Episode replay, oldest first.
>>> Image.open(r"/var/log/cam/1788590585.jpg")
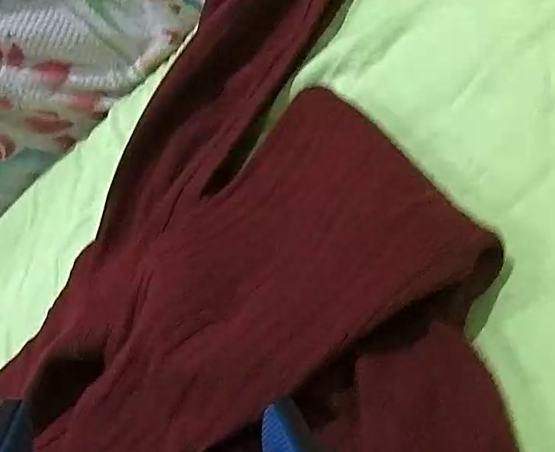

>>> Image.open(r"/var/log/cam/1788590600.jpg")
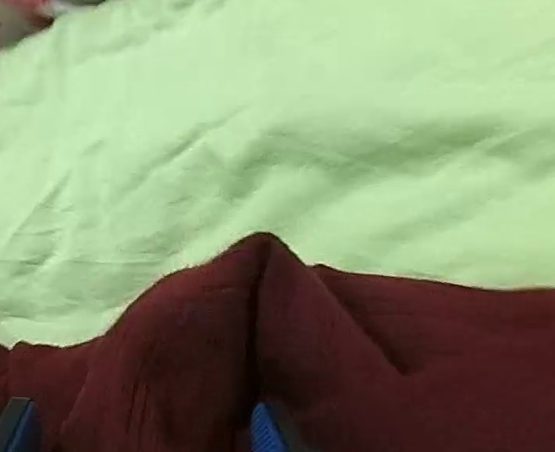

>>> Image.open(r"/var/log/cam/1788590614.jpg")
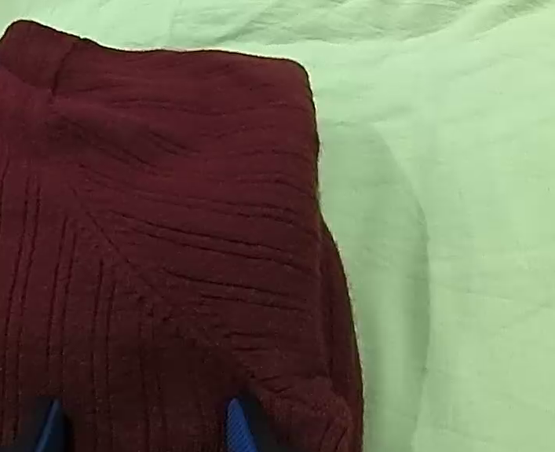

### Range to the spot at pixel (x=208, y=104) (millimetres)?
About 168 millimeters.

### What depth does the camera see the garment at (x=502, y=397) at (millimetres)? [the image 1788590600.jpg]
About 109 millimeters.

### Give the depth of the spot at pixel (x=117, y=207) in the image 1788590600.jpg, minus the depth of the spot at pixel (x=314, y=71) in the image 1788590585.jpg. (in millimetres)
-89 millimeters.

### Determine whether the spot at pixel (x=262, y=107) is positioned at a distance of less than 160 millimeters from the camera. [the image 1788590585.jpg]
No.

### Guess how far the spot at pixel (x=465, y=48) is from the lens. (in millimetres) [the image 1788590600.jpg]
About 189 millimeters.

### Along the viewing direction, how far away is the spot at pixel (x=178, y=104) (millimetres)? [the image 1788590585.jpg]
About 332 millimeters.

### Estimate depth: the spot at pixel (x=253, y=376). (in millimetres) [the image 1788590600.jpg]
About 131 millimeters.

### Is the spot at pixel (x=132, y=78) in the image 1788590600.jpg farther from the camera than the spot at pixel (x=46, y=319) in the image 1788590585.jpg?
No.

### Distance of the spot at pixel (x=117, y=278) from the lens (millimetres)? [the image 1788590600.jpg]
About 205 millimeters.

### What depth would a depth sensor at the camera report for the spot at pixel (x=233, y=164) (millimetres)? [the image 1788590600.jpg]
About 198 millimeters.

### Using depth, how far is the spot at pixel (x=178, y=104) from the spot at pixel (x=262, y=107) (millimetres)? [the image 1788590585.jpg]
About 64 millimeters.

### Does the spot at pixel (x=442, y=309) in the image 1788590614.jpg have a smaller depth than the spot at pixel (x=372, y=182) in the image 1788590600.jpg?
Yes.

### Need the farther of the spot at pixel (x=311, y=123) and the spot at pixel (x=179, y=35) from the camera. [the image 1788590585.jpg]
The spot at pixel (x=179, y=35).

